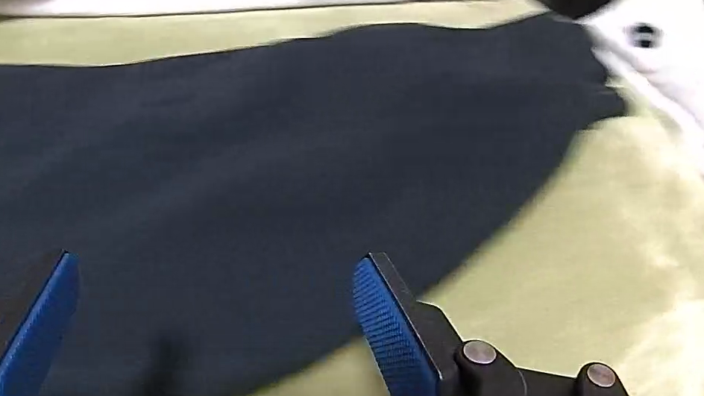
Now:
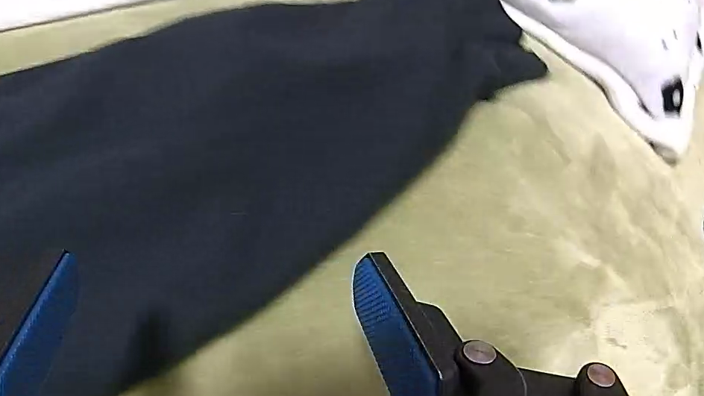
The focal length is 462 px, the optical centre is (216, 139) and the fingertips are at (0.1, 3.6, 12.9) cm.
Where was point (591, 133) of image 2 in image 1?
[663, 166]
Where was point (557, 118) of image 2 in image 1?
[637, 152]
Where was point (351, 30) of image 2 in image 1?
[483, 56]
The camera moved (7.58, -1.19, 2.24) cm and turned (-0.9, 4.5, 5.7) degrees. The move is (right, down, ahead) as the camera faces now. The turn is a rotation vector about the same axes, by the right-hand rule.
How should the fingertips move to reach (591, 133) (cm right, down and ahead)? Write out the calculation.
Match in image 1: (663, 166)
Lens distortion: too large to triangulate
Estimated depth ≈ 20.3 cm
Right of the camera ≈ 21.8 cm
Down from the camera ≈ -0.3 cm
From the fingertips = (right, down, depth) − fingertips = (21.8, -0.3, 20.3) − (0.1, 3.6, 12.9) = (21.7, -3.9, 7.4) cm
Would the fingertips close on that exact spot? no
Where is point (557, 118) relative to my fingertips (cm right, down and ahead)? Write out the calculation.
Match in image 1: (637, 152)
Lens distortion: too large to triangulate
Estimated depth ≈ 21.5 cm
Right of the camera ≈ 19.8 cm
Down from the camera ≈ -1.2 cm
From the fingertips = (right, down, depth) − fingertips = (19.8, -1.2, 21.5) − (0.1, 3.6, 12.9) = (19.7, -4.8, 8.6) cm
Would the fingertips close on that exact spot? no
